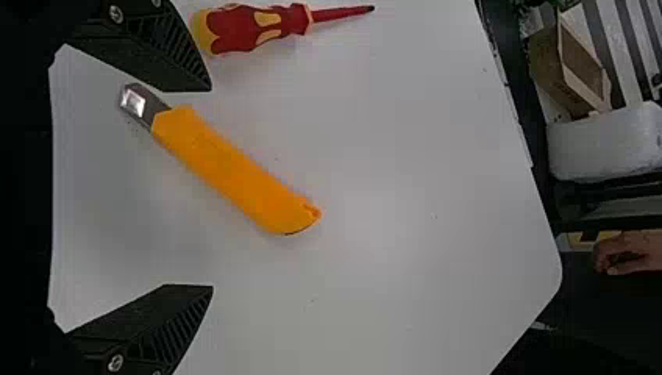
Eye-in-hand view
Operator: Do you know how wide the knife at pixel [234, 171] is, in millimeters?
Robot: 30 mm.
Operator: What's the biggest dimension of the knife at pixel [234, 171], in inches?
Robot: 5.8 in.
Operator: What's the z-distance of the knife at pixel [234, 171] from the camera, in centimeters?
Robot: 22.5 cm.
